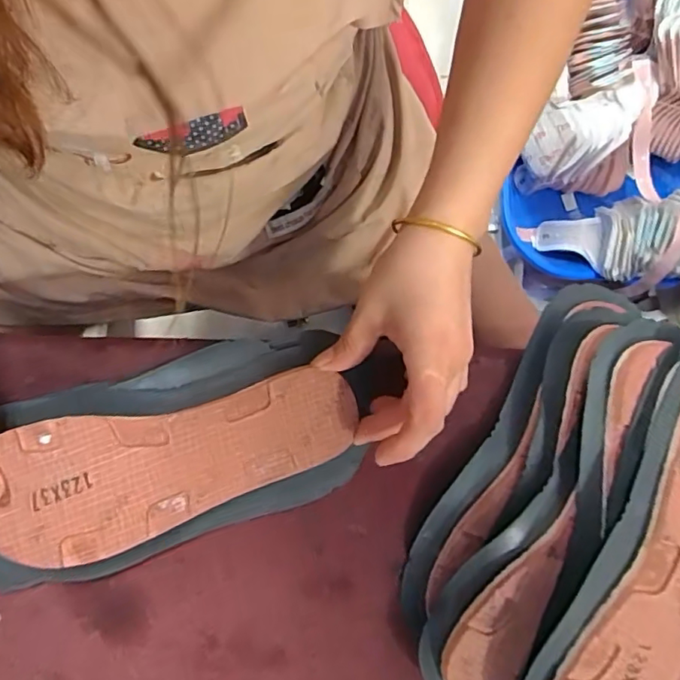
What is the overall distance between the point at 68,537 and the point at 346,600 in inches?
6.62

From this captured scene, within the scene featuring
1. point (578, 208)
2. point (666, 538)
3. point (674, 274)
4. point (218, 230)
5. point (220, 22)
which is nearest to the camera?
point (220, 22)

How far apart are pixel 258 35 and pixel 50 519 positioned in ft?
0.93

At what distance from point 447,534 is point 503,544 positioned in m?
0.03

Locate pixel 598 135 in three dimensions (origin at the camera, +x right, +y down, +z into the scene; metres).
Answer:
(0.421, -0.338, 0.855)

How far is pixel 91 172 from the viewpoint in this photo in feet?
1.10

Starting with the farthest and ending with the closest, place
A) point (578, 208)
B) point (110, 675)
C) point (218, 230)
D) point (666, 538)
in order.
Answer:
point (578, 208) → point (218, 230) → point (110, 675) → point (666, 538)

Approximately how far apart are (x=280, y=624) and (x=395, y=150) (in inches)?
13.97

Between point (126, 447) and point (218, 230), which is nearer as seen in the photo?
point (126, 447)

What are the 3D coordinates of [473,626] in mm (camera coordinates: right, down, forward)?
(73, 156, 316)

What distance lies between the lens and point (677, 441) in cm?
31.0

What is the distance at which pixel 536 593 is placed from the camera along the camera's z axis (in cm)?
31.5

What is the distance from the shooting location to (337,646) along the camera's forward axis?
347 millimetres

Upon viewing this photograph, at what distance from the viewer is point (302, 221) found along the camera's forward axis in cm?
44.7

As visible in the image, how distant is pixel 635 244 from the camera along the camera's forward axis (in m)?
0.82

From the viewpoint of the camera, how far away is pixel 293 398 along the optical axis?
344mm

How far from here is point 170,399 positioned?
348 millimetres

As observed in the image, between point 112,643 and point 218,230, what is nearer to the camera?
point 112,643

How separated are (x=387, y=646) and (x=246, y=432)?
15.5 centimetres

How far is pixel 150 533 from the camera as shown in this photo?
1.059ft

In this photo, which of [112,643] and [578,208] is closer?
[112,643]

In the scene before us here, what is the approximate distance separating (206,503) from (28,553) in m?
0.10

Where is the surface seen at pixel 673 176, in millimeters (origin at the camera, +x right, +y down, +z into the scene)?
(665, -333, 1056)
